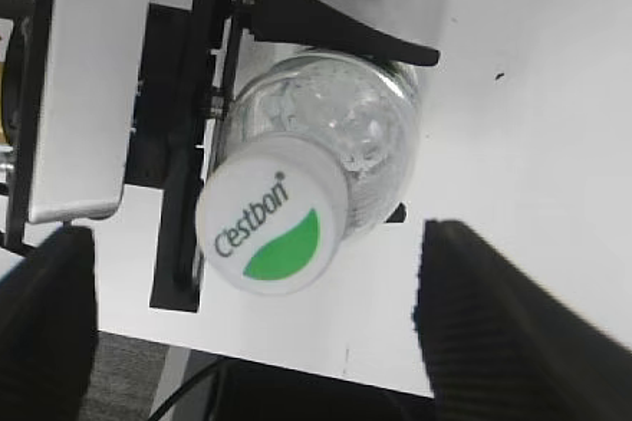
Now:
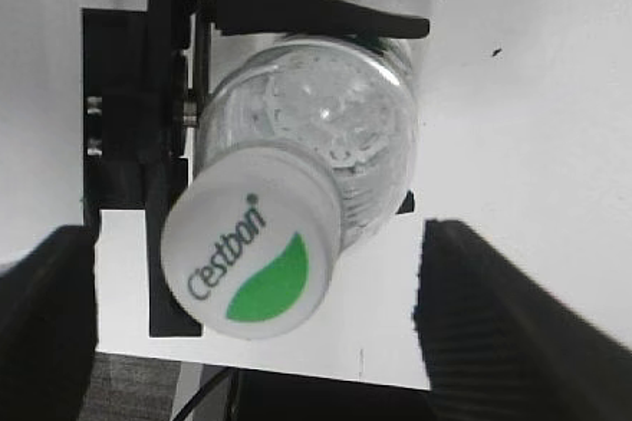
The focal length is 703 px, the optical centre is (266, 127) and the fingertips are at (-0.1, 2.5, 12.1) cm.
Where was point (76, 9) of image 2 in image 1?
[145, 1]
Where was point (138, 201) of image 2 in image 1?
[159, 181]
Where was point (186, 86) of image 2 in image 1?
[212, 83]
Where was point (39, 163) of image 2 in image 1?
[94, 130]
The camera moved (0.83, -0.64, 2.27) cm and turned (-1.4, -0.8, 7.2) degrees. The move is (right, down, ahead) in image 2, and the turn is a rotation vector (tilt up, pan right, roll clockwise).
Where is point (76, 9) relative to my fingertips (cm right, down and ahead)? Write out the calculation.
In image 1: (145, 1)
Lens distortion: small
With the camera's turn undone = (145, 1) rotated by (1.4, 0.8, -7.2) degrees = (139, -1)
Parallax in x = 139 − 76 = 63 px
Pixels from centre = 139 − 266 = -127 px
Depth = (focal length × move right − pixels from centre × move ahead) ÷ parallax = (703 × 0.83 − (-127) × 2.27) ÷ 63 = (583.49 − (-288.29)) ÷ 63 = 871.78 ÷ 63 = 13.8 cm
Right of the camera = (x − centre x) × depth ÷ focal length = (76 − 266) × 13.8 ÷ 703 = -3.7 cm
Down from the camera = (y − centre y) × depth ÷ focal length = (9 − 127) × 13.8 ÷ 703 = -2.3 cm
Offset = (right, down, depth) − fingertips = (-3.7, -2.3, 13.8) − (-0.1, 2.5, 12.1) = (-3.6, -4.8, 1.7) cm
Would closing now pinch that exact spot? no
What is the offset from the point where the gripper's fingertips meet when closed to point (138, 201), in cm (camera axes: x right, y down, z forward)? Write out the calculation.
In image 1: (159, 181)
Lens distortion: small
With the camera's turn undone = (159, 181) rotated by (1.4, 0.8, -7.2) degrees = (176, 176)
Parallax in x = 176 − 138 = 38 px
Pixels from centre = 176 − 266 = -90 px
Depth = (focal length × move right − pixels from centre × move ahead) ÷ parallax = (703 × 0.83 − (-90) × 2.27) ÷ 38 = (583.49 − (-204.3)) ÷ 38 = 787.79 ÷ 38 = 20.7 cm
Right of the camera = (x − centre x) × depth ÷ focal length = (138 − 266) × 20.7 ÷ 703 = -3.8 cm
Down from the camera = (y − centre y) × depth ÷ focal length = (201 − 127) × 20.7 ÷ 703 = 2.2 cm
Offset = (right, down, depth) − fingertips = (-3.8, 2.2, 20.7) − (-0.1, 2.5, 12.1) = (-3.7, -0.3, 8.6) cm
Would closing now pinch that exact spot? no
